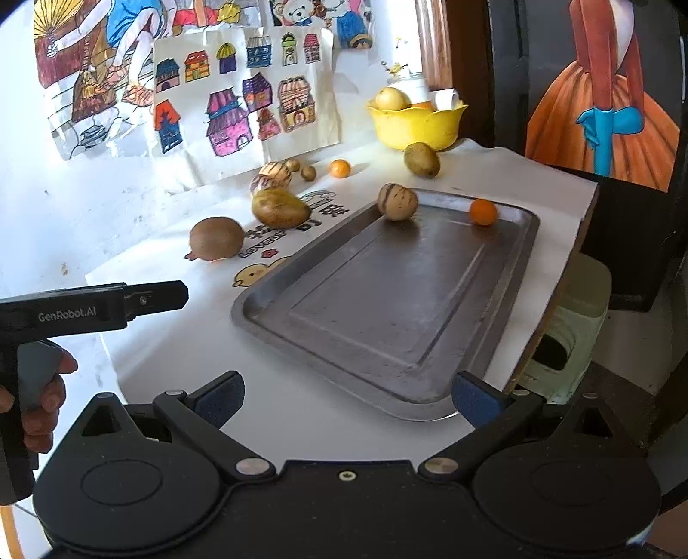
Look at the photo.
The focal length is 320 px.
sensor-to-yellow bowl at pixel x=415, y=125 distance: 20.1 inches
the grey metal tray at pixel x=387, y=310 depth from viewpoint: 9.9 inches
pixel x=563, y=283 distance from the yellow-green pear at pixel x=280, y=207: 12.2 inches
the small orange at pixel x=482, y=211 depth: 12.6 inches
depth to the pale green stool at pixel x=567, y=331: 24.0 inches
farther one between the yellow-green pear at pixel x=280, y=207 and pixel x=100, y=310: The yellow-green pear at pixel x=280, y=207
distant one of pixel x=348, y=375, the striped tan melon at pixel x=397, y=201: The striped tan melon at pixel x=397, y=201
